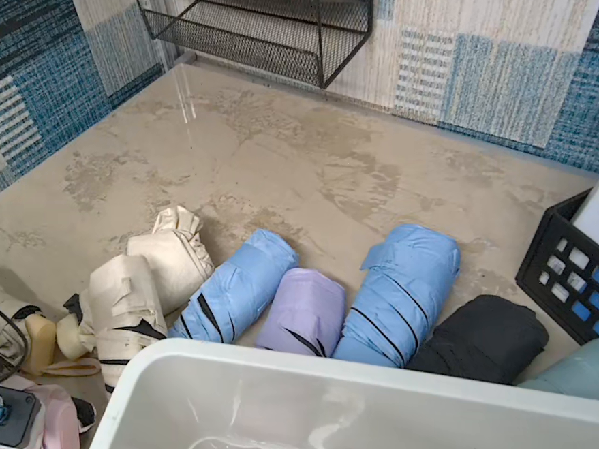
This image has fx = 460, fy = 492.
Q1. What is the distance between the camera and the point at (130,41)?
(a) 817mm
(b) 545mm
A1. (a)

Q2. What is the distance between the camera and the storage box @ (403,399)?
(a) 67mm
(b) 259mm
(c) 132mm
A2. (b)

Q3. What is the distance between the camera and the point at (342,212)?
(a) 262mm
(b) 2541mm
(c) 558mm
(d) 1191mm
A3. (c)

Q4. What is the distance between the camera and the point at (522,251)?
(a) 970mm
(b) 505mm
(c) 137mm
(d) 263mm
A4. (b)

Q5. What is the distance between the camera and the point at (520,189)?
(a) 1023mm
(b) 566mm
A5. (b)

Q6. What is the distance between the camera and the point at (259,214)?
(a) 3222mm
(b) 561mm
(c) 1799mm
(d) 1005mm
A6. (b)

Q7. Kindly provide the distance between the point at (225,151) and the storage box @ (403,399).
(a) 468mm
(b) 1211mm
(c) 752mm
A7. (a)

Q8. Range to the point at (225,151)?
(a) 3504mm
(b) 2003mm
(c) 655mm
(d) 1145mm
A8. (c)

